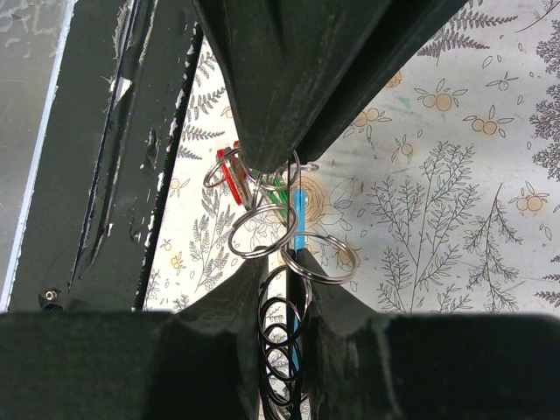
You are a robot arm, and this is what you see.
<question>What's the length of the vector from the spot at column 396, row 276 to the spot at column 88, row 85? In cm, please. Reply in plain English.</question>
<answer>I'd say 30.2cm.</answer>
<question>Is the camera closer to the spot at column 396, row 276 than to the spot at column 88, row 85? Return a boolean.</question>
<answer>True</answer>
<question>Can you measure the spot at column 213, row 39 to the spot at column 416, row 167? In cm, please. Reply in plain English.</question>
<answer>Estimated: 20.3cm.</answer>
